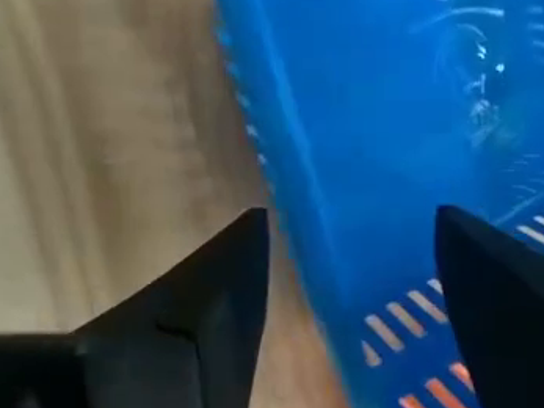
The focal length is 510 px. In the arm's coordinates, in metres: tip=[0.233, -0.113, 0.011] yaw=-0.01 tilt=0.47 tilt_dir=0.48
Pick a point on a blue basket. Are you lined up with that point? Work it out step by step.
Blue basket: pixel (489, 93)
Where the gripper would land: (317, 203)
Gap right in the picture ≈ 0.065 m
Gap up in the picture ≈ 0.027 m
Picture right, in the arm's axes = (cos(yaw), sin(yaw)) = (cos(-0.01), sin(-0.01)) = (1.000, -0.010)
Picture up, in the arm's axes = (-sin(yaw), cos(yaw)) = (0.010, 1.000)
Move = gap right × picture right + gap up × picture up = 0.065 × (1.000, -0.010) + 0.027 × (0.010, 1.000) = (0.065, 0.026) m
New position = tip + move = (0.233, -0.113) + (0.065, 0.026) = (0.298, -0.087) m
Distance to move = √(0.065² + 0.026²) = 0.070 m
Lined up (within 0.02 m)? 0.070 ≥ 0.02, so no
